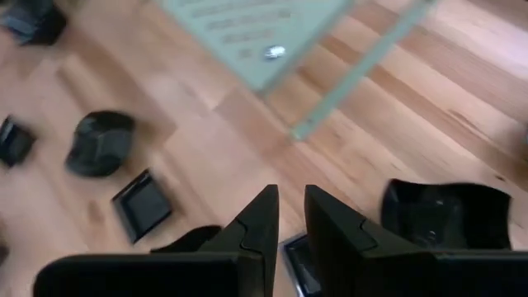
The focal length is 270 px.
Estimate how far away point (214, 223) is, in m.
0.284
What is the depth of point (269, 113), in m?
0.294
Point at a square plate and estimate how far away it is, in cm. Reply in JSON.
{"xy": [142, 203], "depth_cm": 30.4}
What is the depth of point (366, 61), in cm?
27.6
